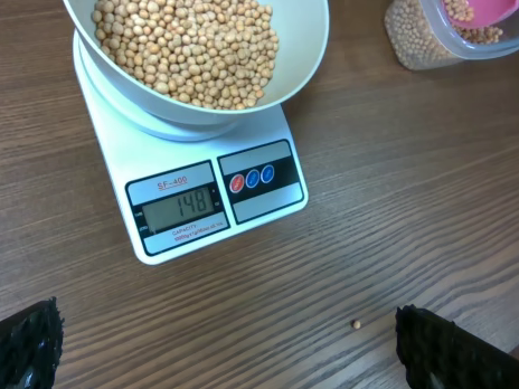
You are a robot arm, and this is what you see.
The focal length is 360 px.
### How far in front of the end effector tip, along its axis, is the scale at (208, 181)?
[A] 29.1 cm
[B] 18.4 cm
B

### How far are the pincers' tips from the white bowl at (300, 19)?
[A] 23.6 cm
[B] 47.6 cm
A

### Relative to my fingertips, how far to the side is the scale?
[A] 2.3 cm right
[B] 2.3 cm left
B

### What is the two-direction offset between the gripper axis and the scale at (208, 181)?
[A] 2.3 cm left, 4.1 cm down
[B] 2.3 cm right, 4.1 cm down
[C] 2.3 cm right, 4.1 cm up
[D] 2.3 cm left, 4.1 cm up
A

